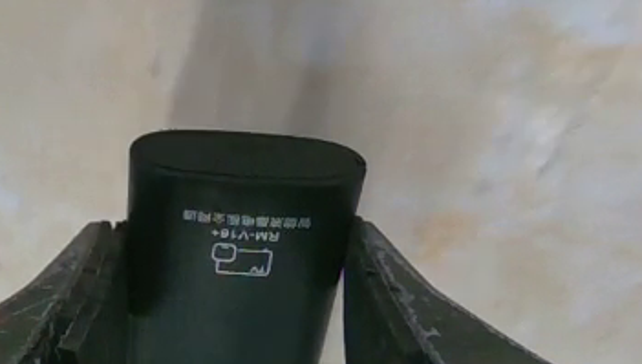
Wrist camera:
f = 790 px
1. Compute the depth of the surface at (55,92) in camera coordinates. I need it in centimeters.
That's 17.7cm.
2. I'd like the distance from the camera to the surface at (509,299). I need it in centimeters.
It's about 19.4cm away.
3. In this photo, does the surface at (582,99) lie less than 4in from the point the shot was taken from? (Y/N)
N
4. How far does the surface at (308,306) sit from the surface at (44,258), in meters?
approx 0.091m
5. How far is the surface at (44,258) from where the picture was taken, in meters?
The surface at (44,258) sits about 0.195m away.
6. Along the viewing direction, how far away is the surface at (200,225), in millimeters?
Approximately 126mm.
